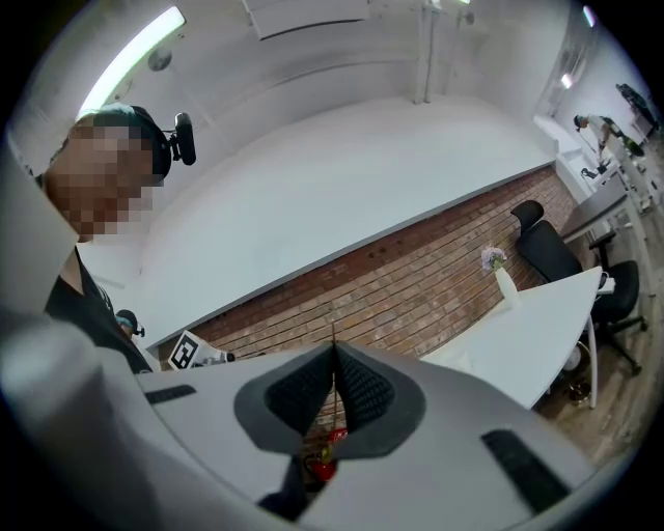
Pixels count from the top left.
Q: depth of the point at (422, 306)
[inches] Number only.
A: 31
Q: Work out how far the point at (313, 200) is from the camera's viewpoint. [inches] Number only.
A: 38
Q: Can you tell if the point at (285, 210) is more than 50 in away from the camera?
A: Nope
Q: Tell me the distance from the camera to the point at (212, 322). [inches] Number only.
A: 39
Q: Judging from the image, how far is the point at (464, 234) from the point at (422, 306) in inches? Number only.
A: 22
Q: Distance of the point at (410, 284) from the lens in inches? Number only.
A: 33
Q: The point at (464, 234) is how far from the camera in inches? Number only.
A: 34
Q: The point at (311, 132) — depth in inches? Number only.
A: 50
